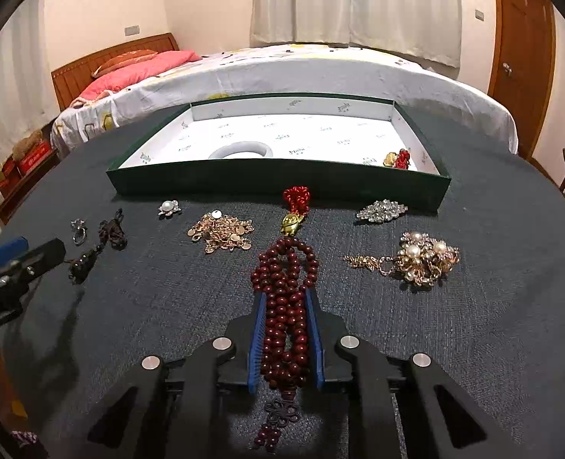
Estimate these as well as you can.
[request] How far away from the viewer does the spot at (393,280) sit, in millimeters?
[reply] Approx. 131 mm
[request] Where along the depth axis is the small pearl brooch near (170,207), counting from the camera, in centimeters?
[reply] Approx. 18.8 cm
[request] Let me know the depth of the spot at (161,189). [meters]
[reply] Approx. 0.205 m
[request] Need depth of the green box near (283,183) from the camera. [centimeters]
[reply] Approx. 18.0 cm
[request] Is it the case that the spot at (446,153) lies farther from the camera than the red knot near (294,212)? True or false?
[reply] True
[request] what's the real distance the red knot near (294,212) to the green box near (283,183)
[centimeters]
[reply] Approx. 2.6 cm
